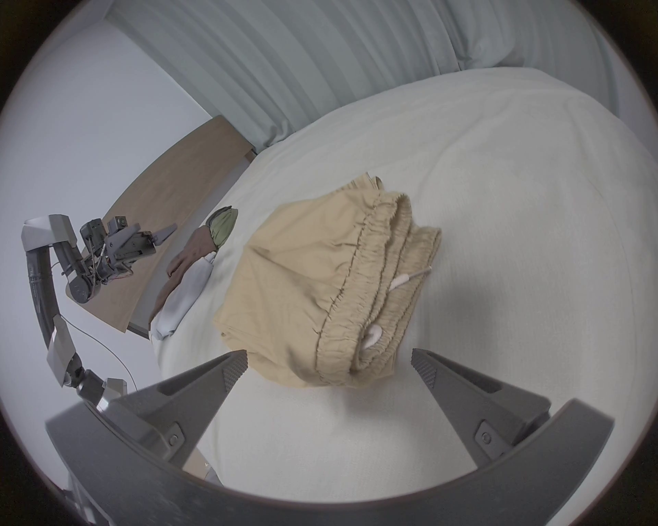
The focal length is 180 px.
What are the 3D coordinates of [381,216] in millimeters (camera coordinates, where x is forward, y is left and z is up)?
(149, -47, 41)

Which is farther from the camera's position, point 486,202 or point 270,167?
point 270,167

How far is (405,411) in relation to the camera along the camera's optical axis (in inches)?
3.81

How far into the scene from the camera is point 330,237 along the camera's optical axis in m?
0.187

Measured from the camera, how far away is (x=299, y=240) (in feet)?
0.705

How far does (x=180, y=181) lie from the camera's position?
801 mm

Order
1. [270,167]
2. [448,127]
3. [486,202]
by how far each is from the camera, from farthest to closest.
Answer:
[270,167], [448,127], [486,202]

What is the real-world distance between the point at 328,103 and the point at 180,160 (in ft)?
3.200

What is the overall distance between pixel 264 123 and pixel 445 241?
1436mm

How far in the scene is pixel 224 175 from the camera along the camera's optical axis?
3.424 ft

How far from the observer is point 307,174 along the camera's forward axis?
414 mm

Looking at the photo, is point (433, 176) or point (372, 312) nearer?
point (372, 312)

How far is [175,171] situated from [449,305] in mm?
1324

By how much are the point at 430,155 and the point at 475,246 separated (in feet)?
0.569

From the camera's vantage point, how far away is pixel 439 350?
0.108 metres

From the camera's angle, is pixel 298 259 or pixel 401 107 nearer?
pixel 298 259

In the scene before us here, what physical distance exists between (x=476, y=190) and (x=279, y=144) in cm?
124.2

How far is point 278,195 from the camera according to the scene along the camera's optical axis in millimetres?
433

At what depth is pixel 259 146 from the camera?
1162 mm

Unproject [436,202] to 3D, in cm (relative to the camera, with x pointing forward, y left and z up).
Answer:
(16.7, -11.6, 6.5)

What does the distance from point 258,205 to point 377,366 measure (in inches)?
19.84

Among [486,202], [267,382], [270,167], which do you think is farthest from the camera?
[270,167]

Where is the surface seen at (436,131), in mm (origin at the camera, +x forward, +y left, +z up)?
(246, -197, 240)
